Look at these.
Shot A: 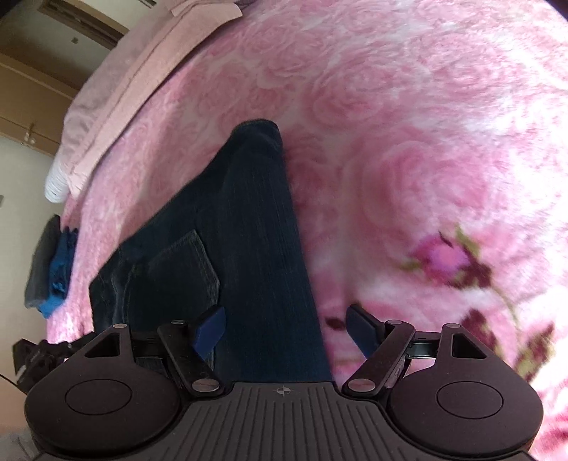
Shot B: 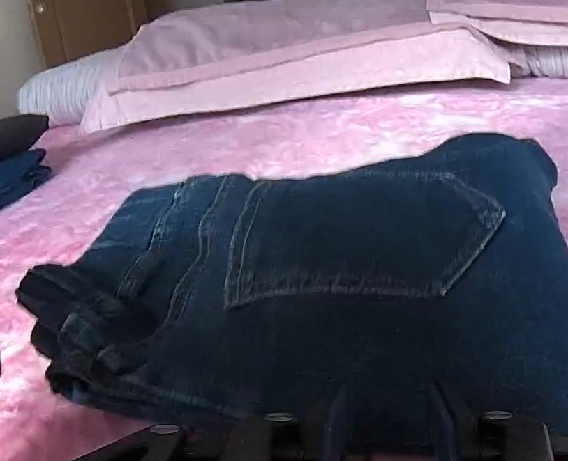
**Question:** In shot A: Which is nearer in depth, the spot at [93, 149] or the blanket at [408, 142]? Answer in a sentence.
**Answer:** The blanket at [408, 142] is closest.

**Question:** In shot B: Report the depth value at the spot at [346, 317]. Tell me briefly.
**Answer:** Estimated at 22.5cm.

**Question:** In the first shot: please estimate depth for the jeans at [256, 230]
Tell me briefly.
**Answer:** About 18.4cm from the camera.

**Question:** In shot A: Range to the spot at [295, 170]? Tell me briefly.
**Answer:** 22.0cm, roughly.

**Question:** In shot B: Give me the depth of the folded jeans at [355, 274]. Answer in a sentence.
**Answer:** It's 23.8cm away.

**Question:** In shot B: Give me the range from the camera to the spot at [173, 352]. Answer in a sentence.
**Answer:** The camera is 24.8cm from the spot at [173, 352].

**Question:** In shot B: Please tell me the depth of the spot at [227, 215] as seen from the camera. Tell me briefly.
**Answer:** Maybe 30.3cm.

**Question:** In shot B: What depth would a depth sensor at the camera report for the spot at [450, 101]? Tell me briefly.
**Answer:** Approximately 73.7cm.

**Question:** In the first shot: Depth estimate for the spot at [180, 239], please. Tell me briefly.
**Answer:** About 22.1cm.

